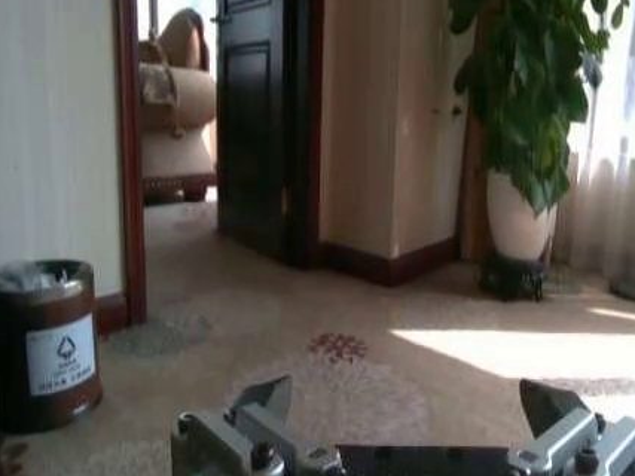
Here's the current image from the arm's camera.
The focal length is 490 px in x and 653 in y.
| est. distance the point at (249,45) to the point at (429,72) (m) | 0.96 |
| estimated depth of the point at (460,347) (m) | 1.62 |
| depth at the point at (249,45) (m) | 2.56 |
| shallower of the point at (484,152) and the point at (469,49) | point at (484,152) |
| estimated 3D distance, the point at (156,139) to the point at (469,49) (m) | 2.09 |
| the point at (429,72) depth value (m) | 2.18 |
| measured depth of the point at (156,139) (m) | 3.37 |
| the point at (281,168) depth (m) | 2.37 |
